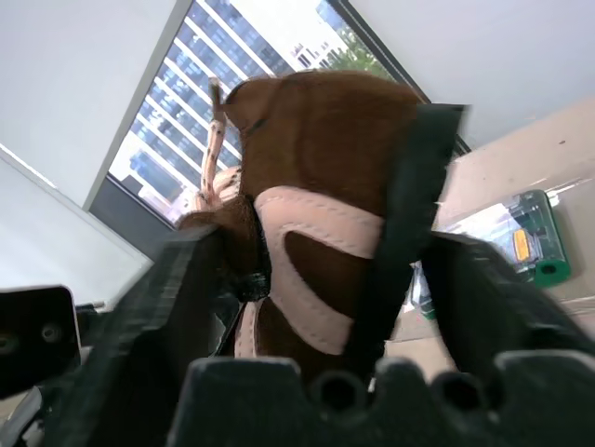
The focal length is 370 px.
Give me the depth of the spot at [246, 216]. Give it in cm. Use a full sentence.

The spot at [246, 216] has a depth from the camera of 10.2 centimetres.

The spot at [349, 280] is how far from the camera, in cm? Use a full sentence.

The camera depth at the spot at [349, 280] is 8.7 centimetres.

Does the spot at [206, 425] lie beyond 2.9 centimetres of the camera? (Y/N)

Y

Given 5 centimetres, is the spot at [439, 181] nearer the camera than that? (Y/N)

N

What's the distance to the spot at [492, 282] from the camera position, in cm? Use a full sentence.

The z-distance from the camera to the spot at [492, 282] is 6.8 centimetres.

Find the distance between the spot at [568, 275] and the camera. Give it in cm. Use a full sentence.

The distance between the lens and the spot at [568, 275] is 31.5 centimetres.

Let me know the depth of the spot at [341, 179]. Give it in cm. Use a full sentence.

From the viewpoint of this photo, the spot at [341, 179] is 8.6 centimetres away.

